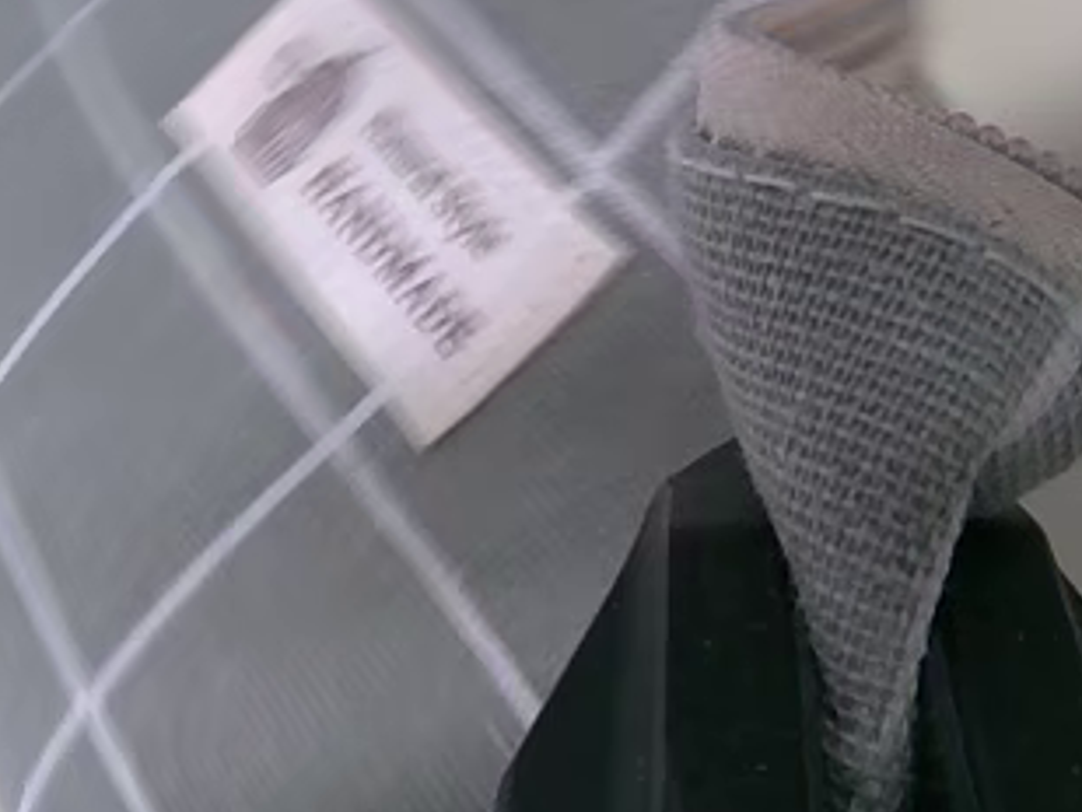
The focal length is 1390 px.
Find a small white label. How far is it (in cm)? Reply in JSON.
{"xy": [428, 246], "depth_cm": 13.8}
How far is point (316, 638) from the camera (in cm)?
12.5
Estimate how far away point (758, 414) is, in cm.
7.2
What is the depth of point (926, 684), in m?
0.067
